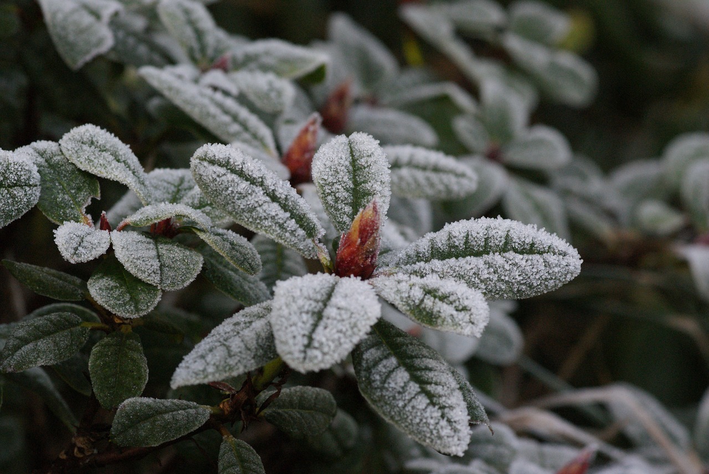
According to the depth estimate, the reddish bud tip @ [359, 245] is 19.4 cm from the camera.
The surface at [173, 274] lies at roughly 19.2 cm from the camera.
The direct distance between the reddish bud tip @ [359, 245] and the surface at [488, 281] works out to 3.0 cm.
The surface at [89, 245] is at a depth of 19.0 cm.
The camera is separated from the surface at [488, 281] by 19.3 cm.
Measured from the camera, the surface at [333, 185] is 20.2 cm away.
